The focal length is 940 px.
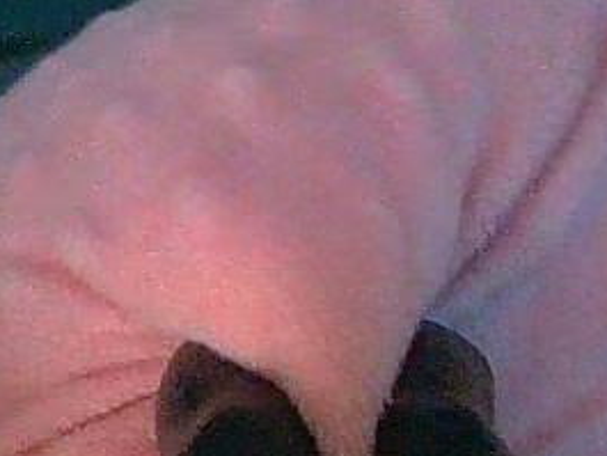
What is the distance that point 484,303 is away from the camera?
4.25 inches

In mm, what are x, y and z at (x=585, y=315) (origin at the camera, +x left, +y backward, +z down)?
(-33, -109, 10)

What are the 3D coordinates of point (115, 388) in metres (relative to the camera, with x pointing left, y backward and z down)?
(0.021, -0.102, 0.018)

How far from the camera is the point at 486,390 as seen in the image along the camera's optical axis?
80mm

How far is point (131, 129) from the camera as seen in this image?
0.372ft

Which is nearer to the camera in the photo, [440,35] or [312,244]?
[312,244]

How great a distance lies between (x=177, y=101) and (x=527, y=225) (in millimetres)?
45

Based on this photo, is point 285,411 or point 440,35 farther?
point 440,35

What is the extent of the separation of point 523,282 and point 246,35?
46 mm

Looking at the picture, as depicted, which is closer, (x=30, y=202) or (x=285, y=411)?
(x=285, y=411)

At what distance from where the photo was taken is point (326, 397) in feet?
0.24

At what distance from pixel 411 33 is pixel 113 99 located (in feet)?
0.12

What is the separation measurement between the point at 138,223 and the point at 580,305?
0.05 meters

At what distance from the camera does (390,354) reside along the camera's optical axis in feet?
0.26

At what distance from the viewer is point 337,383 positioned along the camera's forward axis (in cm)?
7.5

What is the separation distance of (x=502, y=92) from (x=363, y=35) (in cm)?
1.8

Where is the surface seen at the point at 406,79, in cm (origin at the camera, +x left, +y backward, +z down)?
(-1.2, -11.0, -1.7)

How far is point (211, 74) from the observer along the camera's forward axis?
11.5cm

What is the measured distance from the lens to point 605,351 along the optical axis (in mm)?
107

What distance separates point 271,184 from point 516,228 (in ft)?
0.10

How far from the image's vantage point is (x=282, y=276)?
0.09 metres
